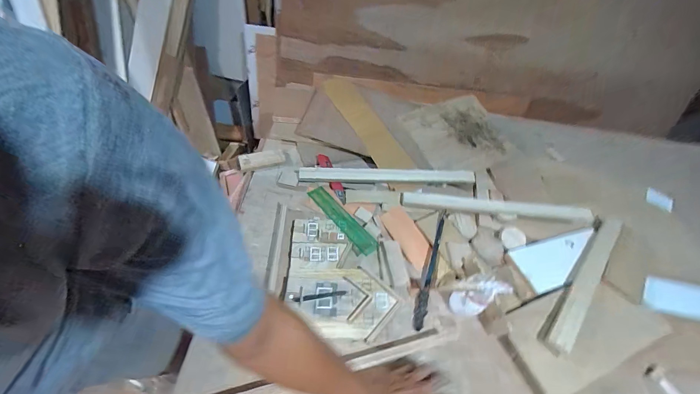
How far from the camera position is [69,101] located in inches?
5.71

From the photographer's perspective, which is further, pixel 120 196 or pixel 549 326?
pixel 549 326

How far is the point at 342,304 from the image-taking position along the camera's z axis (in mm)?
589

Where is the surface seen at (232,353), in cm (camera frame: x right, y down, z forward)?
(-12.6, 16.8, 31.7)

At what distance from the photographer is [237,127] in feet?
6.664

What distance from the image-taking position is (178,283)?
0.232 meters

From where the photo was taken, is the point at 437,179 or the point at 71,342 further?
the point at 437,179

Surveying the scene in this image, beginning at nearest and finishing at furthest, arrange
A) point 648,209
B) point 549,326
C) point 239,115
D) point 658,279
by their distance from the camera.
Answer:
point 549,326
point 658,279
point 648,209
point 239,115

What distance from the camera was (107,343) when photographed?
0.488m

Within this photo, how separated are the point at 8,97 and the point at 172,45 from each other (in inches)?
77.78

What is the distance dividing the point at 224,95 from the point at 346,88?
49.78 inches

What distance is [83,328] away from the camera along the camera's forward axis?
1.451ft

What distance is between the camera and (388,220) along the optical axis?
77.5 cm

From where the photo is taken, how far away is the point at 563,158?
1.066 meters

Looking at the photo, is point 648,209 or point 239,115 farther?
point 239,115

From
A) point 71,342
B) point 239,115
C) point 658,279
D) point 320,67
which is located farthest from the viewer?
point 239,115

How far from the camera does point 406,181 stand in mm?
846

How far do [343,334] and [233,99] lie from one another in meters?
1.810

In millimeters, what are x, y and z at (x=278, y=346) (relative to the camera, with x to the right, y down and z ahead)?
(-80, 167, 329)

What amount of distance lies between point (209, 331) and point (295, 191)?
55.7 cm

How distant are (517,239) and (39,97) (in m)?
0.868

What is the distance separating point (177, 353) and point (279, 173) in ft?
1.740

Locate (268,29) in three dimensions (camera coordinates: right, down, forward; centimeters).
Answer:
(-42.3, -87.5, 154.0)
